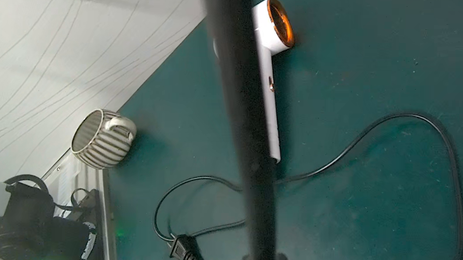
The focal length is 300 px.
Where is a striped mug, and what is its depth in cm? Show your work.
Position in the image: (103, 138)
Endpoints: (78, 127), (127, 151)
Size in pixels = sqrt((127 - 78)**2 + (151 - 127)**2) = 55 px
Real size ~ 10.9 cm
Distance from the camera = focal length * real size / size in pixels = 300 * 10.9 / 55 = 59.5 cm
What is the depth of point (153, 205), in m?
0.475
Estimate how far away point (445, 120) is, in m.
0.299
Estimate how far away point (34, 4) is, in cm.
56.9
